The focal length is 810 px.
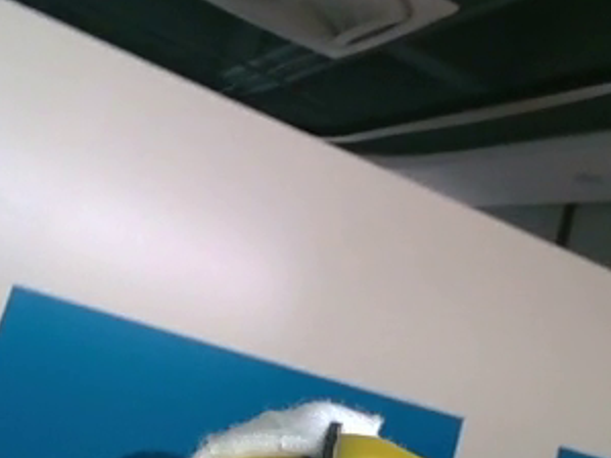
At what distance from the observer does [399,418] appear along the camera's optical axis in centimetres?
71.1

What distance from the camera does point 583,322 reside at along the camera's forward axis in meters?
0.816

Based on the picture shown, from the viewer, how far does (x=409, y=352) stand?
716 mm

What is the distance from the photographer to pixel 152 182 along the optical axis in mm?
606

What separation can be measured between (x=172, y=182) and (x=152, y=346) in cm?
12.4

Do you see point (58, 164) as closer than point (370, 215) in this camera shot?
Yes

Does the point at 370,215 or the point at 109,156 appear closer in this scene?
the point at 109,156

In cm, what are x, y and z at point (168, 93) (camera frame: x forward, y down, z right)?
(61.2, -10.4, -10.5)

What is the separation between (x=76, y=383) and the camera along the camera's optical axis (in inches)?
22.87

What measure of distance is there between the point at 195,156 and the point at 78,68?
0.109 metres

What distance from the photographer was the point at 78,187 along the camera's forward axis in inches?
22.87

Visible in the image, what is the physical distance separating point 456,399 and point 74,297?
14.11 inches

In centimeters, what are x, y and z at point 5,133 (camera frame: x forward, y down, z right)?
(55.6, -6.6, -20.9)

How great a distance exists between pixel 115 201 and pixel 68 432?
16.7 cm

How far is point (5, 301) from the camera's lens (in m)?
0.557

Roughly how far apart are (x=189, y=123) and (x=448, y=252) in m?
0.269

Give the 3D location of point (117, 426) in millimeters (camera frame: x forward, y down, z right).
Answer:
(594, 143, -137)

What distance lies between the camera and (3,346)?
0.557 meters

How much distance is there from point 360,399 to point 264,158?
221 mm

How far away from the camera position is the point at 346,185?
0.686 metres
